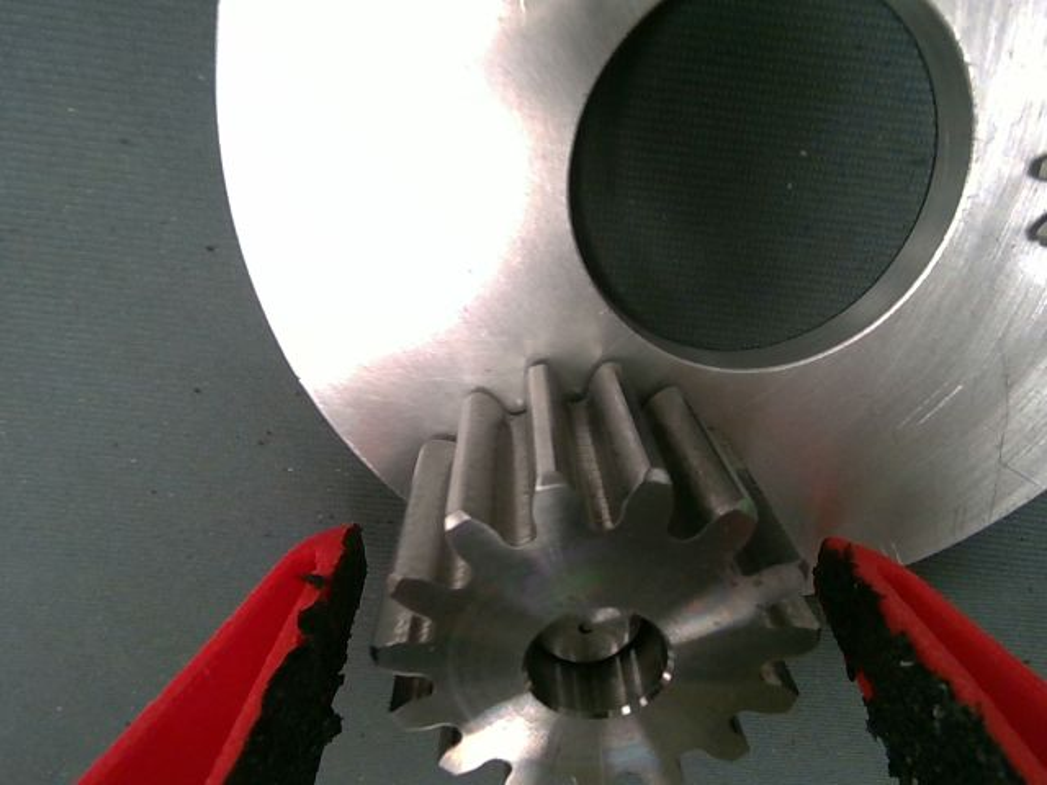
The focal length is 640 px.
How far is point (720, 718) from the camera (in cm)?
7.7
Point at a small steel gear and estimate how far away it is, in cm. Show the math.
Pixel: (591, 609)
Edge pixels: (391, 574), (805, 574)
Size in the image = 805 - 391 = 414 px
Real size ~ 4.4 cm
Distance = focal length * real size / size in the image = 640 * 4.4 / 414 = 6.8 cm
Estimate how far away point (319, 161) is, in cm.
7.9
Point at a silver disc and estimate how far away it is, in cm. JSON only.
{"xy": [398, 134], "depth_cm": 7.8}
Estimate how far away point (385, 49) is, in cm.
7.4
